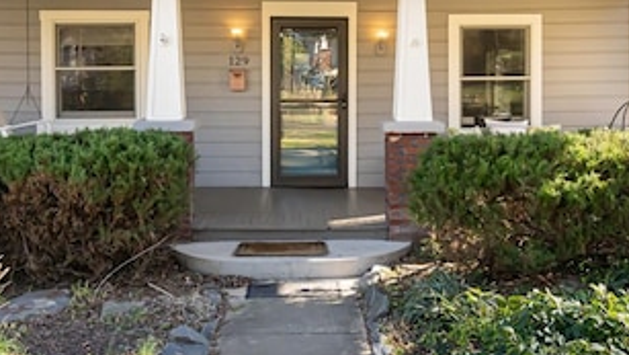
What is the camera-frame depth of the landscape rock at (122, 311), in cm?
494.9
